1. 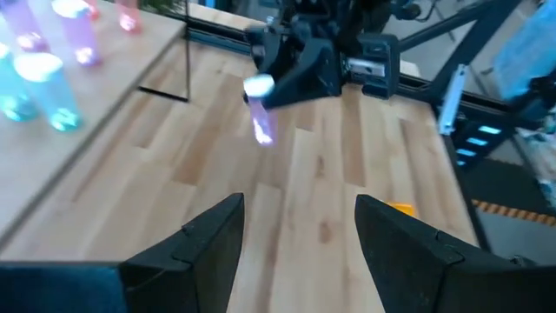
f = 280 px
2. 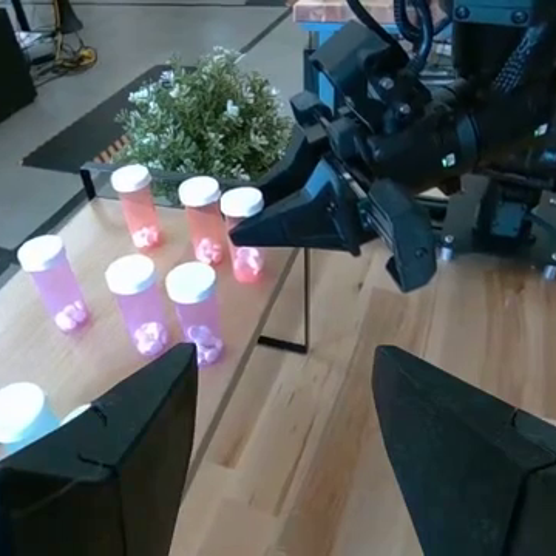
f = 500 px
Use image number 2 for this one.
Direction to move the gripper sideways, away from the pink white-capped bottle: right.
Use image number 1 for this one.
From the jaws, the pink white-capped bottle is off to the left as seen in the photo.
